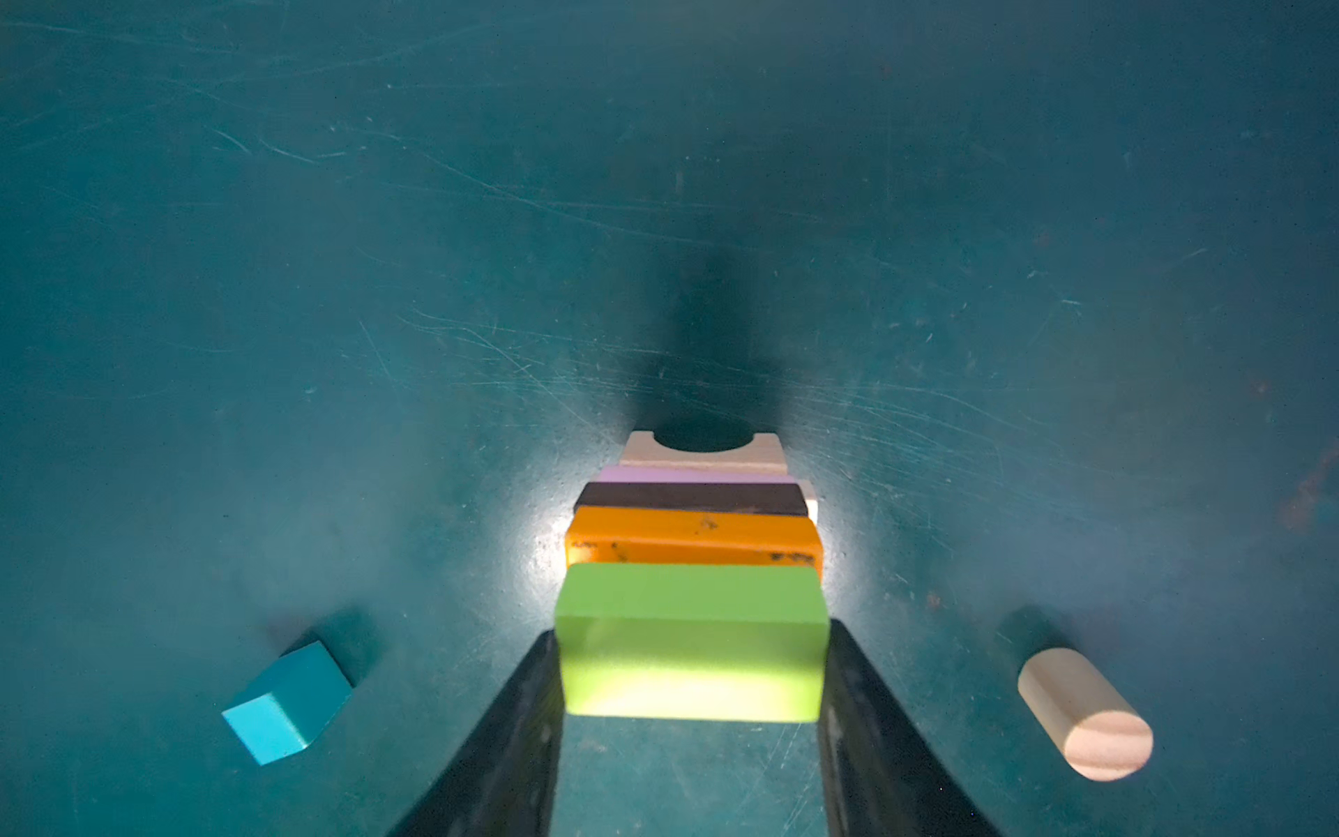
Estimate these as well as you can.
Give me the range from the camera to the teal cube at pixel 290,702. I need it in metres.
About 0.210m from the camera.
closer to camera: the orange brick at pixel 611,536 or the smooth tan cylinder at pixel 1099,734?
That's the orange brick.
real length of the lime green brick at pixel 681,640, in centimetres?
I'd say 5.1cm.
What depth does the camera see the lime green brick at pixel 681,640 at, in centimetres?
Close to 9.0cm.
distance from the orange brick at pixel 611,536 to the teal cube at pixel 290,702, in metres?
About 0.215m, straight-line.
